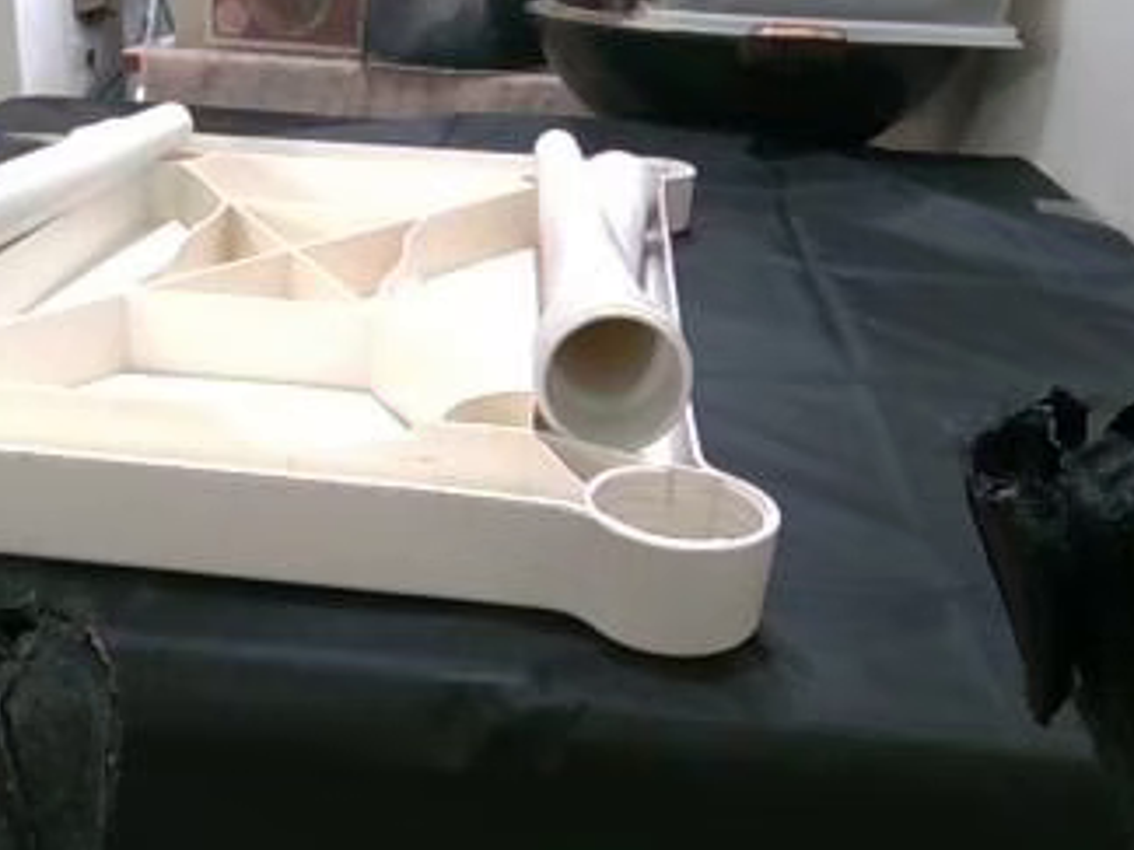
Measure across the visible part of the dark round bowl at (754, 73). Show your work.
True size: about 31.1 cm
Edges: (542, 43), (920, 97)
Size in pixels = sqrt((920 - 542)^2 + (97 - 43)^2) = 382 px
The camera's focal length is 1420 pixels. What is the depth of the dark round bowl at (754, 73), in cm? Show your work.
Depth = focal length * true size / size in pixels = 1420 * 31.1 / 382 = 115.6 cm
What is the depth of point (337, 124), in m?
1.071
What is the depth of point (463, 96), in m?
1.473
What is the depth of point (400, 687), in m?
0.362
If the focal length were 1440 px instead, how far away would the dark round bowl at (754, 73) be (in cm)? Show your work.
Depth = focal length * true size / size in pixels = 1440 * 31.1 / 382 = 117.2 cm
